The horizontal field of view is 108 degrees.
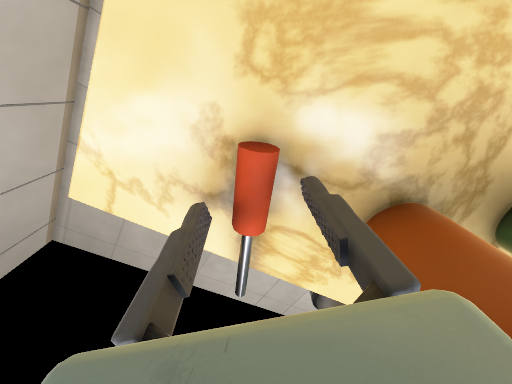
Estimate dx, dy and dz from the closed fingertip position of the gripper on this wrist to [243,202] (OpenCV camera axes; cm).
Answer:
(-0.7, 0.3, -1.5)

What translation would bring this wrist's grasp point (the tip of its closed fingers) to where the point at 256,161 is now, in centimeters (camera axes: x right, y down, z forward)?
(0.2, -2.1, -2.9)

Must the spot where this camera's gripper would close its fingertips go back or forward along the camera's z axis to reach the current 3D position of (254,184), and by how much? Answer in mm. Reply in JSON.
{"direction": "back", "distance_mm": 22}

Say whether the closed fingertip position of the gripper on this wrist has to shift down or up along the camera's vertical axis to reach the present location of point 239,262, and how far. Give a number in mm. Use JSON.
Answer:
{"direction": "down", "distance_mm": 56}

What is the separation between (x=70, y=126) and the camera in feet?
3.024

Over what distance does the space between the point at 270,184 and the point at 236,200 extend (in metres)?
0.025

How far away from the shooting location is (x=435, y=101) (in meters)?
0.119

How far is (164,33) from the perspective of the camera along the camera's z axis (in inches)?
3.86

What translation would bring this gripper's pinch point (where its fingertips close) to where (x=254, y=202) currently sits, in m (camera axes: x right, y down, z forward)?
(0.000, 0.003, -0.017)

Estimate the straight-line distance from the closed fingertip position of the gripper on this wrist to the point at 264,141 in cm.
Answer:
3.9

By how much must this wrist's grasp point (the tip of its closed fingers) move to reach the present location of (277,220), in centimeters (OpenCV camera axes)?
(1.9, 2.1, 2.3)

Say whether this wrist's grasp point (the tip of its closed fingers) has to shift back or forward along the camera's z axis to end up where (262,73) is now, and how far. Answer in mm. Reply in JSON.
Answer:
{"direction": "back", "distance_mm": 27}

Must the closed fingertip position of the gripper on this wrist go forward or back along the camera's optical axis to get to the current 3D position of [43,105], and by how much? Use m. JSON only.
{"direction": "forward", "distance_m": 0.611}

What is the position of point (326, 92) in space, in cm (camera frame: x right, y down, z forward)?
(4.3, -6.1, 11.4)

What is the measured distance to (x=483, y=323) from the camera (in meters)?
0.030

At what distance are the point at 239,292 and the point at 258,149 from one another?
0.439 feet

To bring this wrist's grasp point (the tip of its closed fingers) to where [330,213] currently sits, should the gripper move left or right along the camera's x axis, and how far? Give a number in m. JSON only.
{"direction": "right", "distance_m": 0.035}

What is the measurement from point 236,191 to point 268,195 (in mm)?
21

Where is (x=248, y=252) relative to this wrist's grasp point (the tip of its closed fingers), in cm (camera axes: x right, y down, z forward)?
(-0.5, 4.5, 1.4)

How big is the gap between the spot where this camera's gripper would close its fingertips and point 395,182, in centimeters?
11.0
